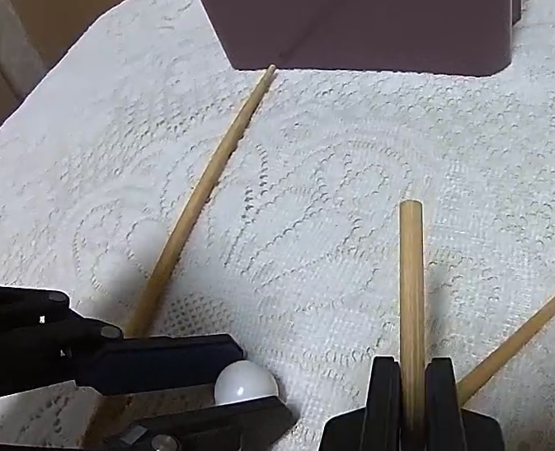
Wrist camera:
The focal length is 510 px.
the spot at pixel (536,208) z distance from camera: 179 millimetres.
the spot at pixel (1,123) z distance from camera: 618 millimetres.
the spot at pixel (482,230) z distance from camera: 182 millimetres.
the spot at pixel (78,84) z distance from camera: 405 millimetres.
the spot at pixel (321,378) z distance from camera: 169 millimetres.
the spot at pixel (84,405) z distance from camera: 198 millimetres.
